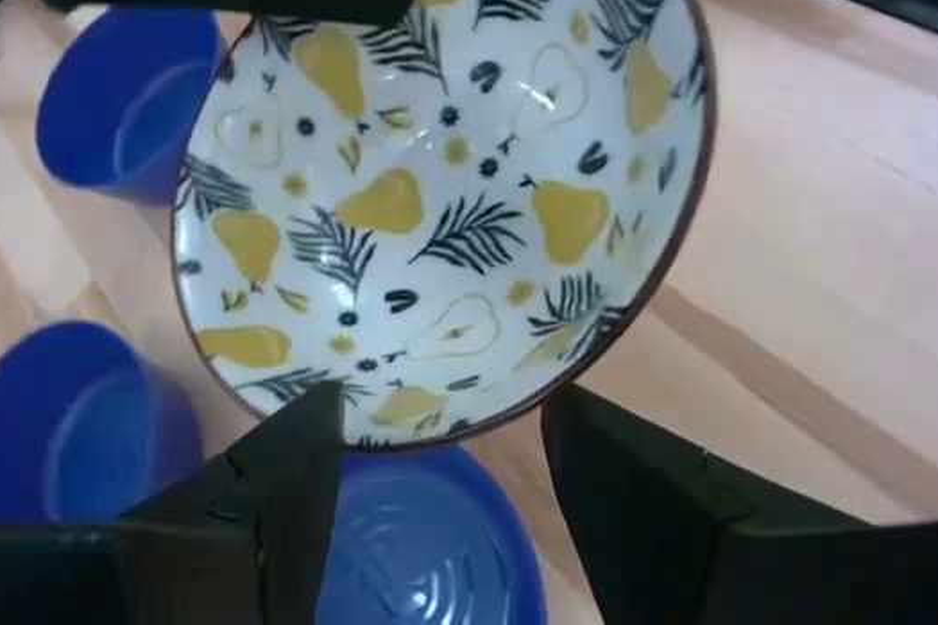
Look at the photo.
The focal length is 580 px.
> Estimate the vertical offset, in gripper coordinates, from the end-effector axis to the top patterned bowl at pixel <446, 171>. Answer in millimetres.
Shift 37 mm up.
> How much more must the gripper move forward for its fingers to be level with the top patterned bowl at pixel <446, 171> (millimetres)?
Around 62 mm forward.
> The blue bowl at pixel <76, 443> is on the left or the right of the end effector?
Hmm, left.
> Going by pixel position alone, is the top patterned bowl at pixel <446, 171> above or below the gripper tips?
In the image, the top patterned bowl at pixel <446, 171> is above the gripper tips.
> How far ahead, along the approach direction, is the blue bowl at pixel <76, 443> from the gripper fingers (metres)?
About 0.155 m along the axis.
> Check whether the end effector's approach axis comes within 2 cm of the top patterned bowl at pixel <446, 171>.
no
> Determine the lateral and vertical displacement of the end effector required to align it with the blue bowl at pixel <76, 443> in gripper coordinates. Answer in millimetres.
You'd move 174 mm left and 110 mm down.
